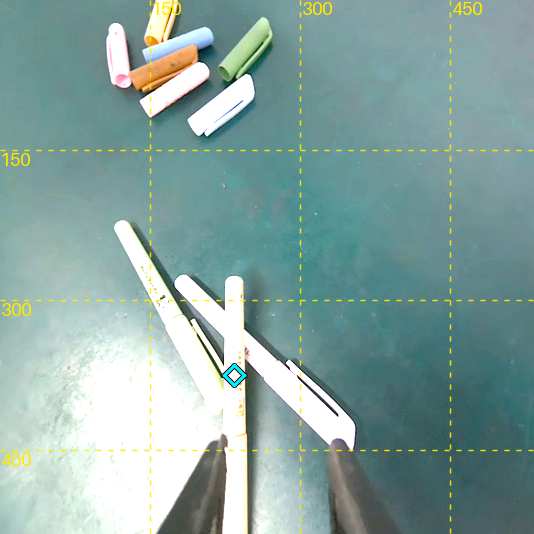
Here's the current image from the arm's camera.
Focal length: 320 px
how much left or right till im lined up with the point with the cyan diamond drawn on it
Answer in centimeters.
2.1 left
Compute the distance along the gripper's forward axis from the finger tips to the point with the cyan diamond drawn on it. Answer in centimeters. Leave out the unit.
7.0
